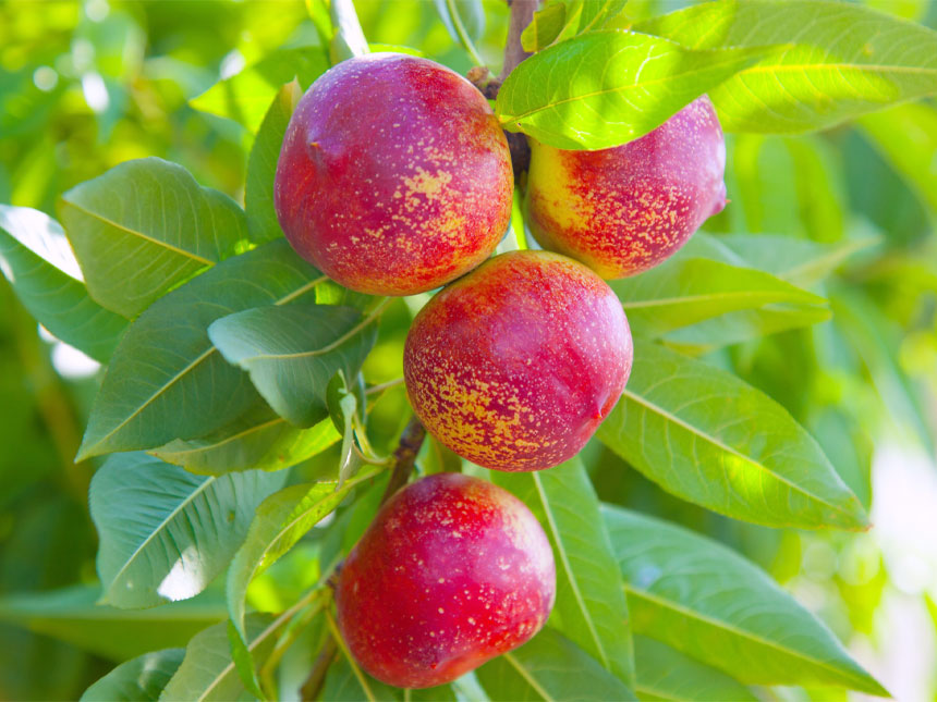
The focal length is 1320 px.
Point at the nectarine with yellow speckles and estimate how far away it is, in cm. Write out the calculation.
Location: (393, 175)
Edge pixels: (354, 58), (430, 288)
Span in pixels = sqrt((430 - 354)**2 + (288 - 58)**2) = 242 px
Real span ~ 6.0 cm
Distance = focal length * real span / span in pixels = 1320 * 6.0 / 242 = 32.7 cm
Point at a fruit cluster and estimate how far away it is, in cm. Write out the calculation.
Location: (479, 332)
Edge pixels: (458, 676), (479, 93)
Span in pixels = sqrt((479 - 458)**2 + (676 - 93)**2) = 583 px
Real span ~ 14.9 cm
Distance = focal length * real span / span in pixels = 1320 * 14.9 / 583 = 33.7 cm
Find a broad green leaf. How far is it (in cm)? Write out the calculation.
Location: (722, 607)
Edge pixels: (603, 514), (884, 692)
Span in pixels = sqrt((884 - 603)**2 + (692 - 514)**2) = 333 px
Real span ~ 11.1 cm
Distance = focal length * real span / span in pixels = 1320 * 11.1 / 333 = 44.0 cm
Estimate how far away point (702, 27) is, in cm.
32.7
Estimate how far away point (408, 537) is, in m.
0.361
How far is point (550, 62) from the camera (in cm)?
32.0
